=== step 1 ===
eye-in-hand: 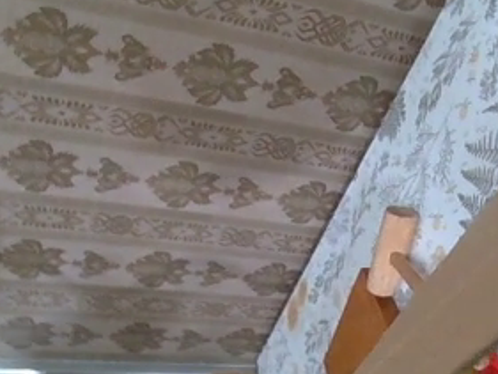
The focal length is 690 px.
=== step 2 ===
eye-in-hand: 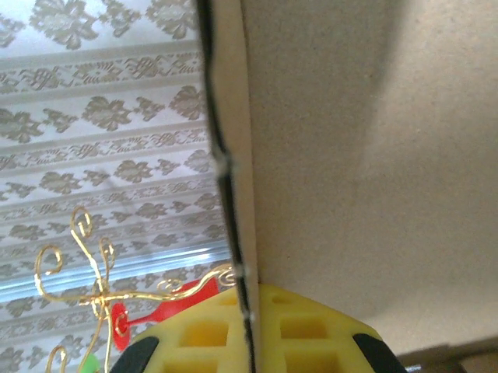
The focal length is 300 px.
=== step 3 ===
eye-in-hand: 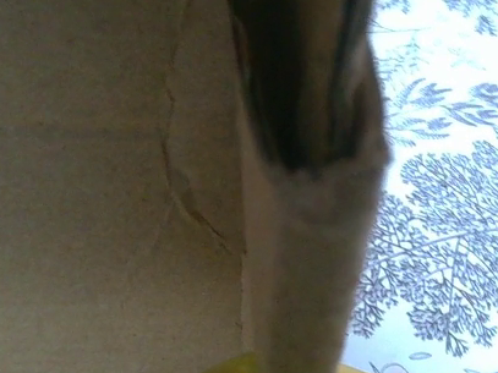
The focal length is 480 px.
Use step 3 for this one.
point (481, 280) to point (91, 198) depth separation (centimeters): 9.2
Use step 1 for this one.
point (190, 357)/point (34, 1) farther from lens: point (190, 357)
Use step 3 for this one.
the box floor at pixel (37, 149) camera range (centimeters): 7.7
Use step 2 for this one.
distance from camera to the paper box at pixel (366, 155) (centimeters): 10.4
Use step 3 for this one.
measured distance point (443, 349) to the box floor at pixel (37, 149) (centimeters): 14.5
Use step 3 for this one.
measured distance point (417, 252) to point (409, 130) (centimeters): 6.1
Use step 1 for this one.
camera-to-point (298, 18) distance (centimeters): 58.5
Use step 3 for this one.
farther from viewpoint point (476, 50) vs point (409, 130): point (476, 50)
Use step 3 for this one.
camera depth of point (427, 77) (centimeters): 23.2
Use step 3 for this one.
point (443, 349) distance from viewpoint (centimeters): 16.0
